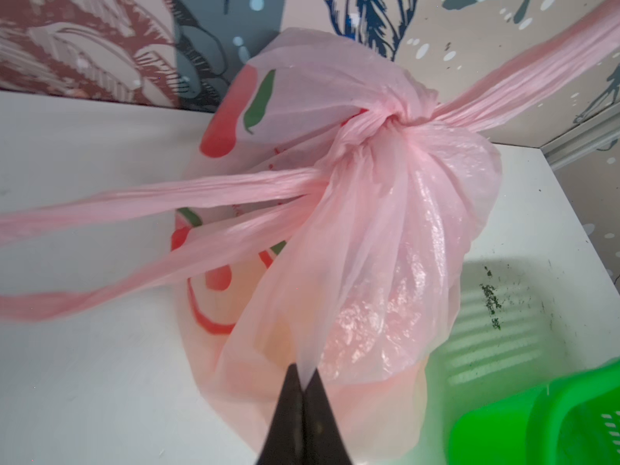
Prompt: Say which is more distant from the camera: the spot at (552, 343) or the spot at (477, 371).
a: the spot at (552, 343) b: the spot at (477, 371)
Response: a

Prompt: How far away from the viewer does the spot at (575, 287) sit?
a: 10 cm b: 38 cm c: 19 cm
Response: b

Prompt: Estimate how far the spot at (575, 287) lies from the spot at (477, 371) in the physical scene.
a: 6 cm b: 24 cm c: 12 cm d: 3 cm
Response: b

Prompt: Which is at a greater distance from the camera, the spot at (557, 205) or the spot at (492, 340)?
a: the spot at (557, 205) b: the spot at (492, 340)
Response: a

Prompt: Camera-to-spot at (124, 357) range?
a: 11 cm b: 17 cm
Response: b

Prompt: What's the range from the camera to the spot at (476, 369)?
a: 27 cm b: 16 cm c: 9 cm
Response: a

